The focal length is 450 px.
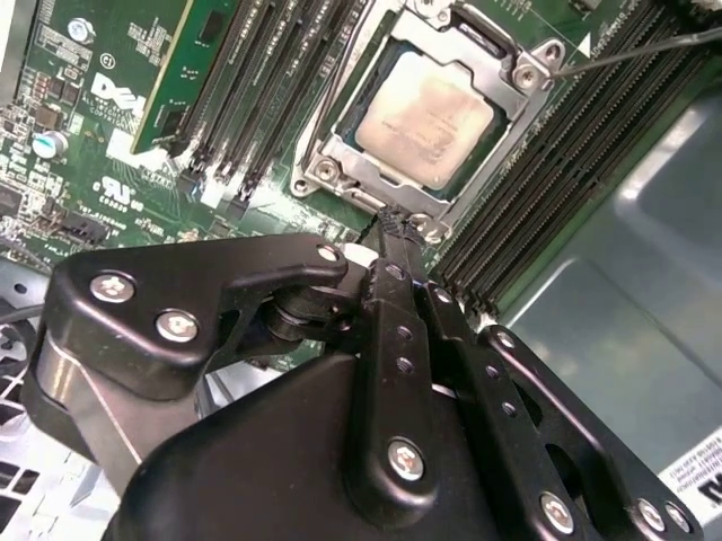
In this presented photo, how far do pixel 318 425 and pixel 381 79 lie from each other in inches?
5.23

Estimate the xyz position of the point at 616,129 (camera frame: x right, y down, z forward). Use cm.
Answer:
(10.5, -5.7, 18.1)

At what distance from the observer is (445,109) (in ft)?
0.550

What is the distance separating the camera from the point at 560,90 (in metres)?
0.174

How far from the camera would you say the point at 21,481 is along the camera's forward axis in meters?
0.190

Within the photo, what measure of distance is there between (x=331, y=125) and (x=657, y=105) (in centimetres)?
13.1

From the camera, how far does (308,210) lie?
0.192 meters

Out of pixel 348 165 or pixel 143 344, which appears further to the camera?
pixel 348 165

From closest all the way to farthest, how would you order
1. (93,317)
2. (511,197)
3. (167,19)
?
(93,317), (167,19), (511,197)

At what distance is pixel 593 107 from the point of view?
17.6 centimetres

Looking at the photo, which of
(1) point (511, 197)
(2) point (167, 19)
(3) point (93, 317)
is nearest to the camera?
(3) point (93, 317)

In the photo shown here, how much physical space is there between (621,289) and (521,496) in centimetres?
13.6

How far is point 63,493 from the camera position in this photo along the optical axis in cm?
19.4

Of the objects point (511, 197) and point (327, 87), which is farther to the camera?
point (511, 197)

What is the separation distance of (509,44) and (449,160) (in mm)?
46

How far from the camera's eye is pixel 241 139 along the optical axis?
17.4cm

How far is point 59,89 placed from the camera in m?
0.162

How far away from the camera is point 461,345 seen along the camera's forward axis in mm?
100

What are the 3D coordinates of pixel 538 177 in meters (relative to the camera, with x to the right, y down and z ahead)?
(0.076, -0.039, 0.189)

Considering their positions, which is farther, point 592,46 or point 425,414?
point 592,46

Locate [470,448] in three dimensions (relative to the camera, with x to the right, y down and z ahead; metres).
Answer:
(0.020, 0.032, 0.080)

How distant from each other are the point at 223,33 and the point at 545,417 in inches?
6.01

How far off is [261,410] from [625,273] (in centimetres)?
16.2
